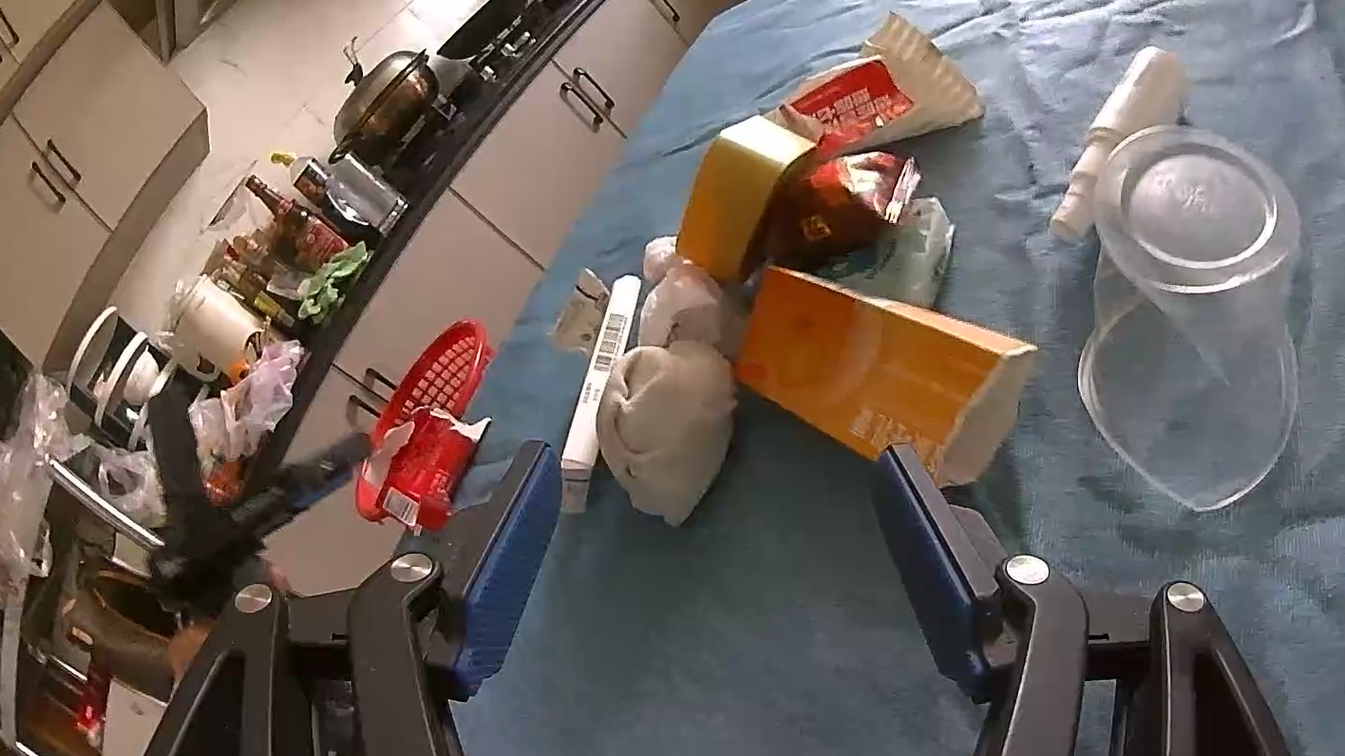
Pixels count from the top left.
- Is the orange carton at column 879, row 374 too wide to fit between gripper fingers opened all the way to 8 centimetres? Format: JSON
- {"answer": false}
- The orange carton at column 879, row 374 stays where it is. Does the grey wad need to be moved left or right to reach it? Format: JSON
- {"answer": "right"}
